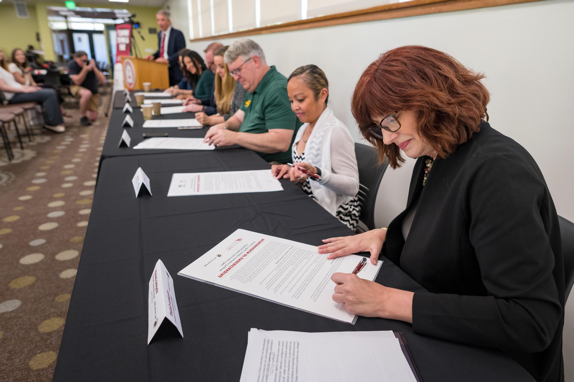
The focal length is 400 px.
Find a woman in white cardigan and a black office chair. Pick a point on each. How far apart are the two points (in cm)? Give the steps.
Woman in white cardigan: at (322, 149), depth: about 149.6 cm
Black office chair: at (368, 181), depth: about 152.9 cm
Difference across the image: about 21.9 cm
Depth difference = 152.9 - 149.6 = 3.3 cm
Distance = sqrt(difference across the image^2 + depth difference^2) = sqrt(21.9^2 + 3.3^2) = 22.1 cm
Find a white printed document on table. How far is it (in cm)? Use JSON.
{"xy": [277, 272], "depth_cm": 87.9}
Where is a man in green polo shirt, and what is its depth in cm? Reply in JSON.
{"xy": [258, 107], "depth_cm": 197.3}
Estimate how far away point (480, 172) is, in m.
0.785
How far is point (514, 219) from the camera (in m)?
0.732
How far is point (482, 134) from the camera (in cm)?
85.0
